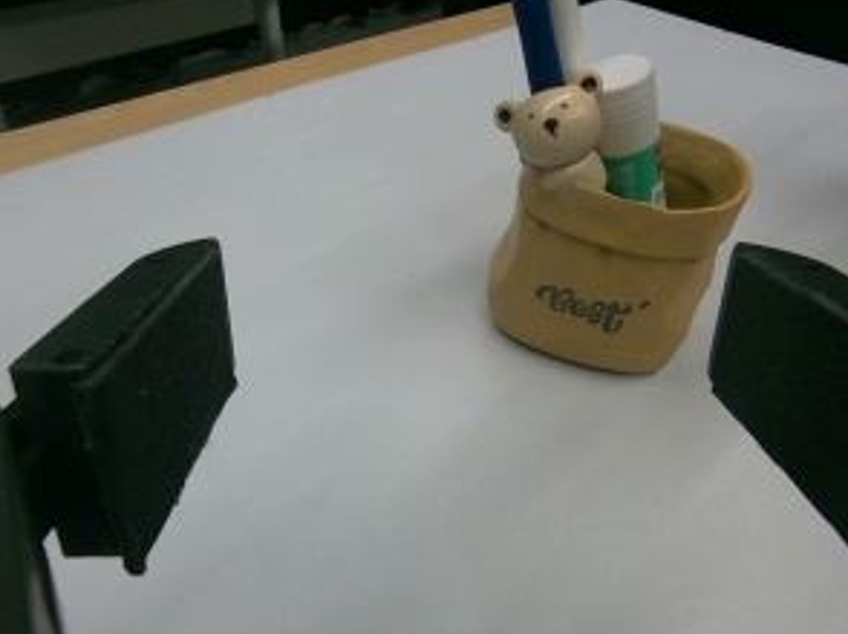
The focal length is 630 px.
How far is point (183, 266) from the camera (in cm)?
9.1
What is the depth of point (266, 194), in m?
0.337
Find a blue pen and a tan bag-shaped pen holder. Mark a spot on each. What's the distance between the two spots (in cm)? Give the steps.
Blue pen: pixel (532, 7), depth: about 20.0 cm
Tan bag-shaped pen holder: pixel (604, 260), depth: about 21.1 cm
Offset in the image plane: about 8.5 cm
Depth offset = 21.1 - 20.0 = 1.1 cm
Straight-line distance = sqrt(offset in the image plane^2 + depth offset^2) = sqrt(8.5^2 + 1.1^2) = 8.6 cm
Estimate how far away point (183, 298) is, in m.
0.086
